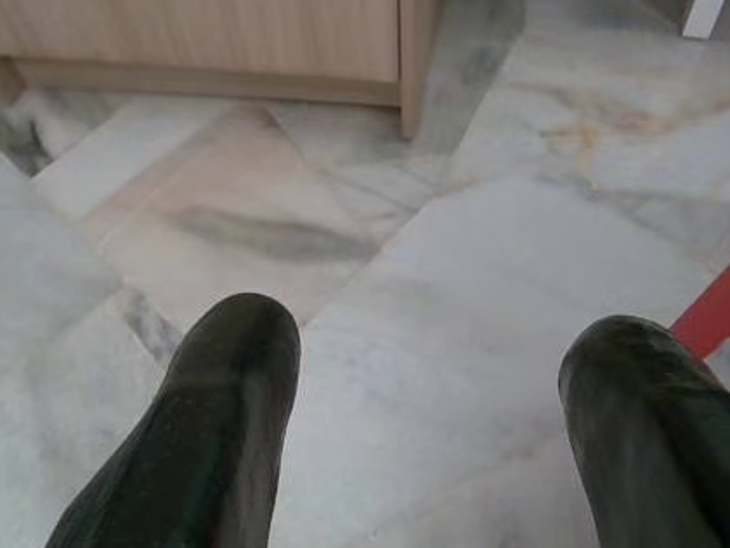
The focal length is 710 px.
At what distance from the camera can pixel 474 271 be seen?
2.558 ft

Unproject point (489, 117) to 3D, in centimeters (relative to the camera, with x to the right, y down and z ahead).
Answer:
(16.3, -20.1, 91.5)

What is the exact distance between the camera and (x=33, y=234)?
2.762 feet

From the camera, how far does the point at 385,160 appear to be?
880 mm

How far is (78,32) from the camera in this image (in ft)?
2.783

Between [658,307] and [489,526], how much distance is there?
0.307m

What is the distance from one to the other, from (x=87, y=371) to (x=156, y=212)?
0.708ft

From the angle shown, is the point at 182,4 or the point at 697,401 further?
the point at 182,4

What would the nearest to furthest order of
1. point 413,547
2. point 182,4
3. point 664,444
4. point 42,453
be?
point 664,444 < point 413,547 < point 42,453 < point 182,4

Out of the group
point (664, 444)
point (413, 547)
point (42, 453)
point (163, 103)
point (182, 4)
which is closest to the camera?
point (664, 444)

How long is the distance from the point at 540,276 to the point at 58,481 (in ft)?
1.758

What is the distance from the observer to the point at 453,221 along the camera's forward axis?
2.696 feet

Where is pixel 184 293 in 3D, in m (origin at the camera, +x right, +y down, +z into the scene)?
(-0.198, 0.024, 0.781)

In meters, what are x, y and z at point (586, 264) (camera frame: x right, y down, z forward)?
(0.249, -0.009, 0.778)

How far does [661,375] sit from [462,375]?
2.082 ft

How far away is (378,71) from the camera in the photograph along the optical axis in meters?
0.816

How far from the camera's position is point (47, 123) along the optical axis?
3.103 feet

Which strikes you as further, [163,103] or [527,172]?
[163,103]

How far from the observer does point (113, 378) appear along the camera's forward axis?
2.380 ft

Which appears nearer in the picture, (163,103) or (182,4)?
(182,4)

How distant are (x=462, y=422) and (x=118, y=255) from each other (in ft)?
1.434

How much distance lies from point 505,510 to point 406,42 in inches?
19.65

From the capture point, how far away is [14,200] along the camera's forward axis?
0.875 meters
